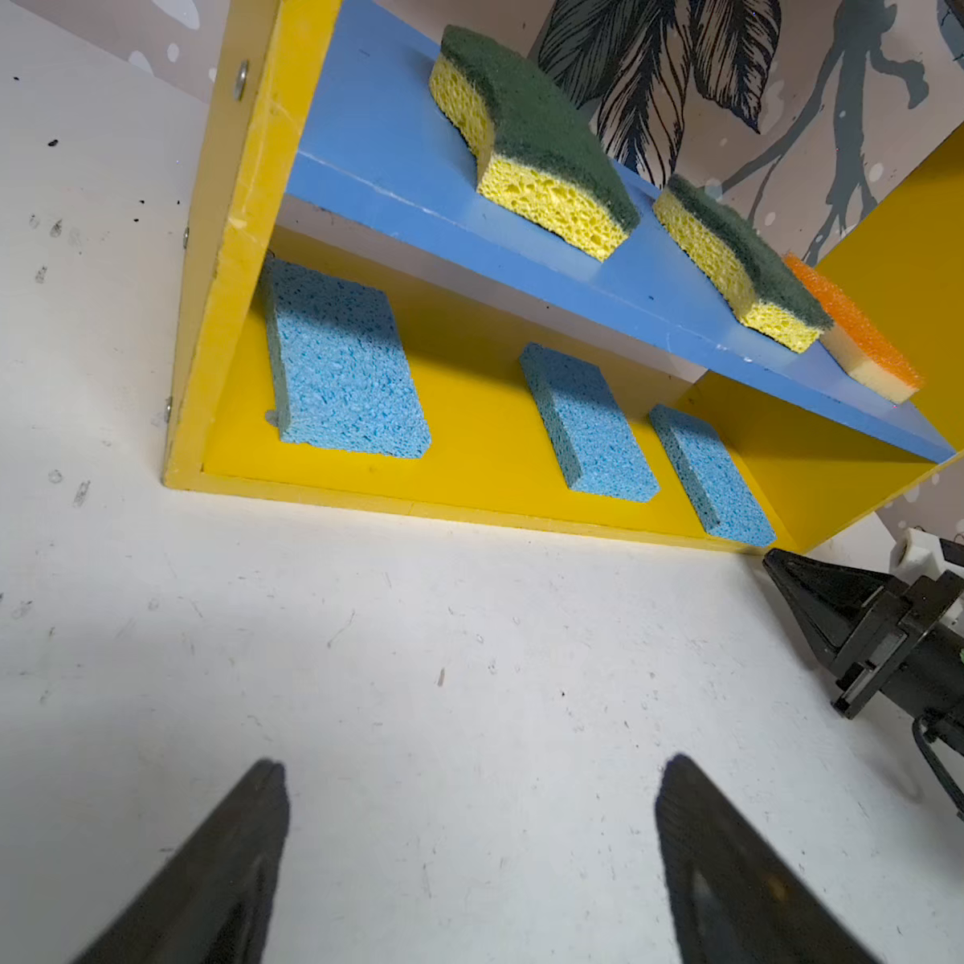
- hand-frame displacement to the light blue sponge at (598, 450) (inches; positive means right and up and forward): 4, -3, 11
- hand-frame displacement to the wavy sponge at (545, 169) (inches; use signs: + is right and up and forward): 1, 4, 6
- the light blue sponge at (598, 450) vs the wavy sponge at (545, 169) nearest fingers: wavy sponge
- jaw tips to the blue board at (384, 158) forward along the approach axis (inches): 5
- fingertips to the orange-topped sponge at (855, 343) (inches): 15
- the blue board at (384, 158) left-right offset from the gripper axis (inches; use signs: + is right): -1
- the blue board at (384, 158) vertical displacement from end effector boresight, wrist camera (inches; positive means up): 4
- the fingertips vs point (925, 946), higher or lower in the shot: higher
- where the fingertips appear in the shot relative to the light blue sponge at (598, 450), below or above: below
